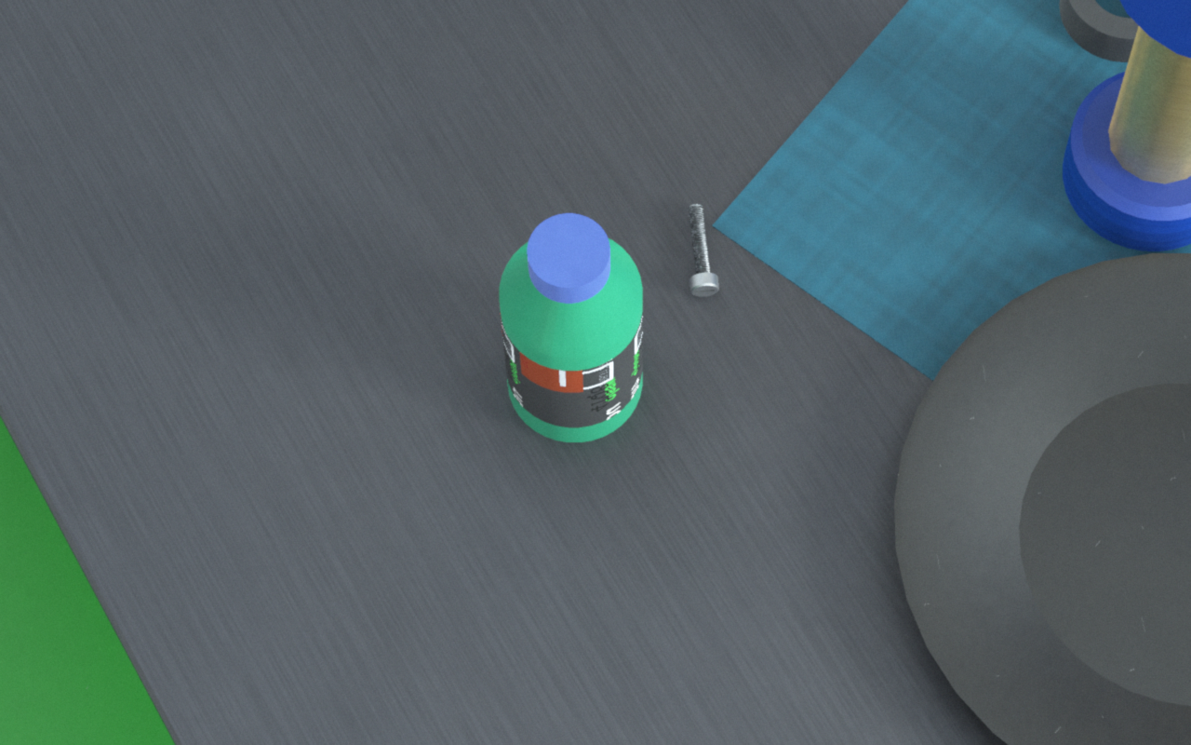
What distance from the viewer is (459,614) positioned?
1.168m

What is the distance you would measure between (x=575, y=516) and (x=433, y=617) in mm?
68

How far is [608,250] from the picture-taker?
3.615ft

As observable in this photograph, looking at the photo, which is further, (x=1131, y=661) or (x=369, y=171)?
(x=369, y=171)

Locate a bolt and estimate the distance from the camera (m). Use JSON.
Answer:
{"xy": [702, 276], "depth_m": 1.213}

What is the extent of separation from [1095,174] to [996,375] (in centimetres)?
9.0

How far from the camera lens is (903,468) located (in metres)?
1.168

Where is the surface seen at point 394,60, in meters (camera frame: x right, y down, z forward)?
(-0.084, -0.129, 1.268)

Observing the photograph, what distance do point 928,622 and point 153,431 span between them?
1.022ft

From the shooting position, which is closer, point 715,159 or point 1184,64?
point 1184,64

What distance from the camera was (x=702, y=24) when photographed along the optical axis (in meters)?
1.273

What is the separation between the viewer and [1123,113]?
117.7cm

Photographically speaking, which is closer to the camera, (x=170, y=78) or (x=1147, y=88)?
(x=1147, y=88)

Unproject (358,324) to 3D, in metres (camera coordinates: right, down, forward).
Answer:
(-0.094, -0.019, 1.219)

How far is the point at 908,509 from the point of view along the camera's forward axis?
116.2cm

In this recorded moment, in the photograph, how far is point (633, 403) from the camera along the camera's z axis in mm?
1195

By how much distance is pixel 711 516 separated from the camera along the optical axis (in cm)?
118.3

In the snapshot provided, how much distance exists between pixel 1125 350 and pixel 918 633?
0.142 meters
